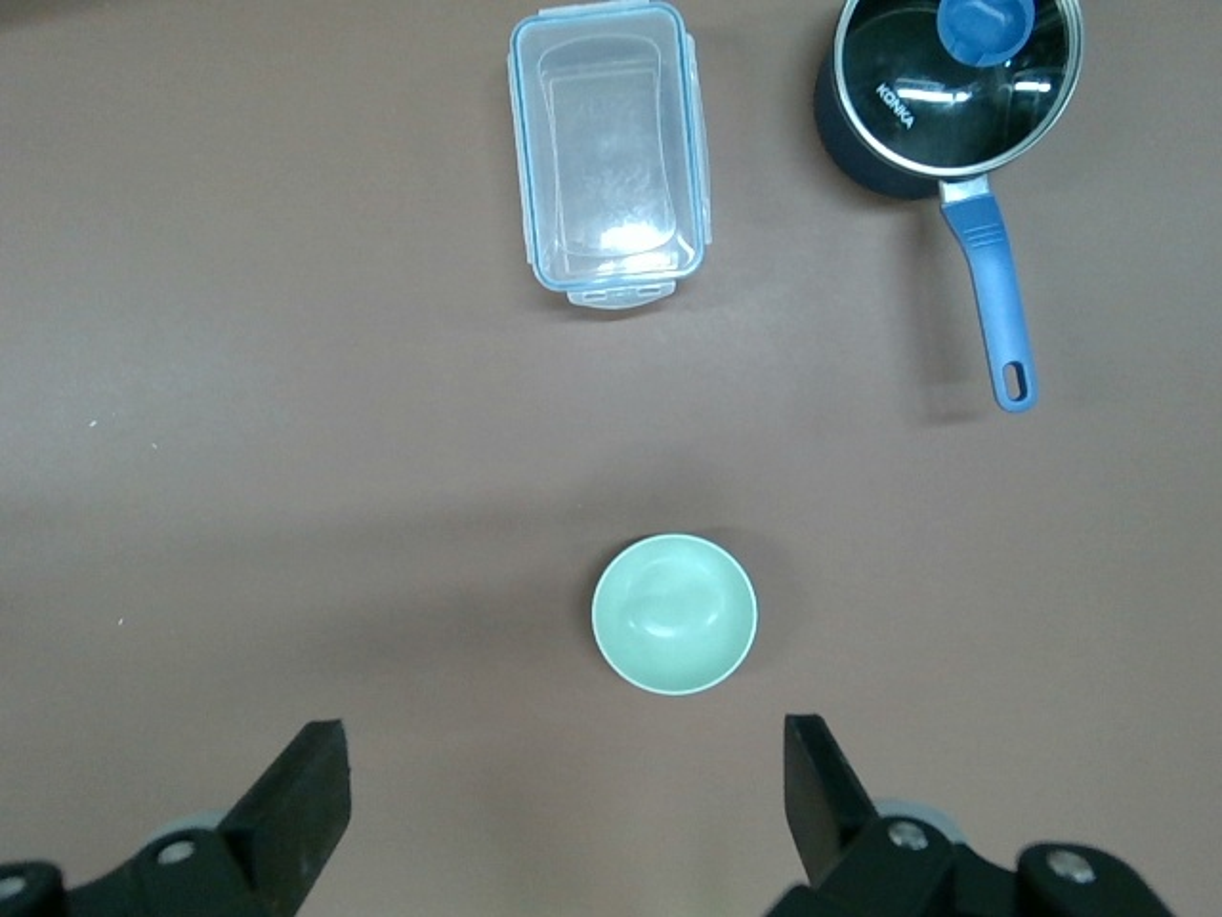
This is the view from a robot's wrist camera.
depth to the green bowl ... 25 in
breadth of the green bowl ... 5 in
